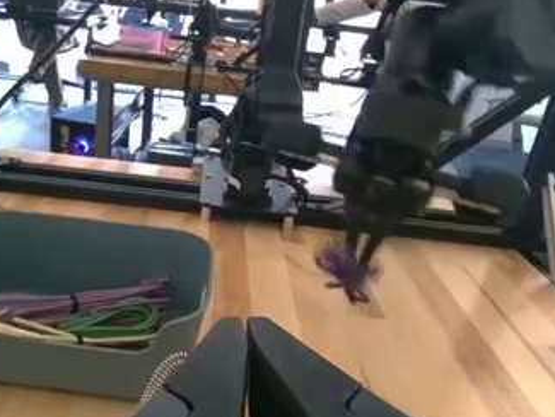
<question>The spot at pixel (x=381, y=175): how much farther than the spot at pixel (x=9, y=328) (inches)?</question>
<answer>2.9 inches</answer>
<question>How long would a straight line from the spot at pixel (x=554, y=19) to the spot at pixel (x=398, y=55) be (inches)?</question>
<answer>3.7 inches</answer>
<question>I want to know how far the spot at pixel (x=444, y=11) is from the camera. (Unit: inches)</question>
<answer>15.4 inches</answer>
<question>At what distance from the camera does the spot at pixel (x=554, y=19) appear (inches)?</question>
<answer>15.1 inches</answer>
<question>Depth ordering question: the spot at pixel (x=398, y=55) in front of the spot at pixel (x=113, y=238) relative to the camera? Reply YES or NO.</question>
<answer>YES</answer>
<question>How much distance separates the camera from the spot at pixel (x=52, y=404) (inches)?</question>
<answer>14.1 inches</answer>
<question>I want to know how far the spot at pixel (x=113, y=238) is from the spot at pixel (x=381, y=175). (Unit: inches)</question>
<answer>8.8 inches</answer>
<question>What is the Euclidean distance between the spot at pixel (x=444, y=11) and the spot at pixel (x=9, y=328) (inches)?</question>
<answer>14.0 inches</answer>
